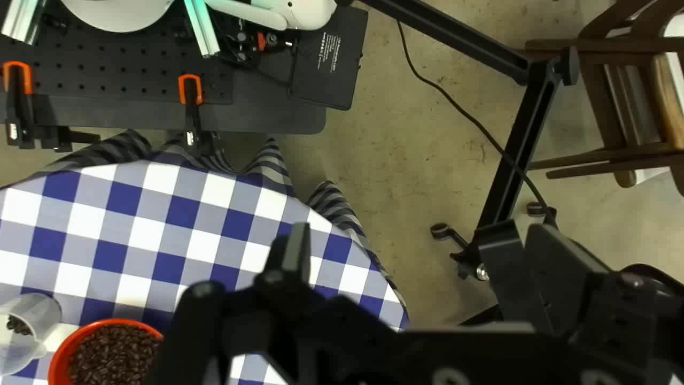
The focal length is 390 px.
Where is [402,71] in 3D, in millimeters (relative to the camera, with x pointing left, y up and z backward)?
(-210, 415, -1348)

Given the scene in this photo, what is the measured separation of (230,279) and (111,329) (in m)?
0.17

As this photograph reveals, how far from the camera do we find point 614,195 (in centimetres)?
157.7

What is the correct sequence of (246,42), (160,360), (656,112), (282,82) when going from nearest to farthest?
(160,360)
(246,42)
(282,82)
(656,112)

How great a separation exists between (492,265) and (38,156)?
1.27m

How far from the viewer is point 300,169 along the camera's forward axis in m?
1.32

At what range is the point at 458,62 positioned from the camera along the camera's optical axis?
1.38m

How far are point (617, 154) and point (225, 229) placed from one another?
105.2cm

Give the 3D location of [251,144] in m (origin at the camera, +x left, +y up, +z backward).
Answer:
(0.278, 0.149, -1.216)

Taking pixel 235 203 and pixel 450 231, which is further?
pixel 450 231

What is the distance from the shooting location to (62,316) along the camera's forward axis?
55.7cm

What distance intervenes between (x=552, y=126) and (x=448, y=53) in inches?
19.06

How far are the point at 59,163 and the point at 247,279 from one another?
33.4 cm

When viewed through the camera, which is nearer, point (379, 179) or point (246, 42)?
point (246, 42)

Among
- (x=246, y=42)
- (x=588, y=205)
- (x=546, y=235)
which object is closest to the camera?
(x=546, y=235)

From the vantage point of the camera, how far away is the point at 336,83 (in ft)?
1.90

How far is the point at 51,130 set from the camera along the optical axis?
1.765 feet

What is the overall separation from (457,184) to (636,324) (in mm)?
1397

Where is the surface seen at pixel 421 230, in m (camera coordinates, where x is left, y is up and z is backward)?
(-0.292, -0.142, -1.436)

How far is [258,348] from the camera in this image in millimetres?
117

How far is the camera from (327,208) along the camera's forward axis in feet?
2.90

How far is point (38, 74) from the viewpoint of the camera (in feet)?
1.67

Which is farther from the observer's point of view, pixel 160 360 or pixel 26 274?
pixel 26 274
